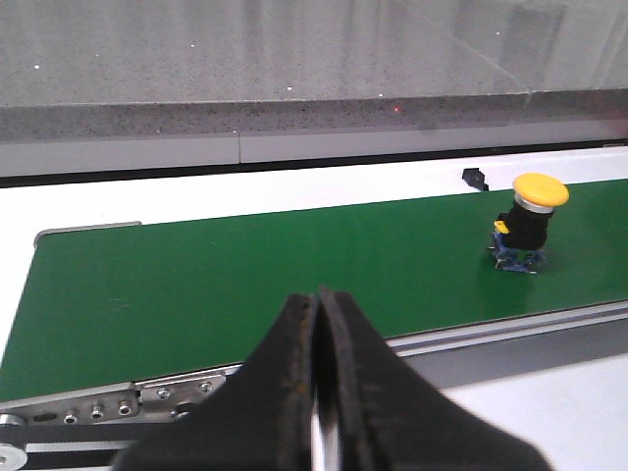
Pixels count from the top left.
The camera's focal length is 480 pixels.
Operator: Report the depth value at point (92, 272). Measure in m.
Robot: 0.358
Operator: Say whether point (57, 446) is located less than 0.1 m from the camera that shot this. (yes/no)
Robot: no
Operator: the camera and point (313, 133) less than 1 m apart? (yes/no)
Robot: yes
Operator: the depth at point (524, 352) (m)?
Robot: 0.408
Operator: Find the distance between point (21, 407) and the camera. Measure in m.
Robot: 0.268
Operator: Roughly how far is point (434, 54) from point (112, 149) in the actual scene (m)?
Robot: 0.484
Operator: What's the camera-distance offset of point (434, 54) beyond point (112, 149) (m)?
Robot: 0.183
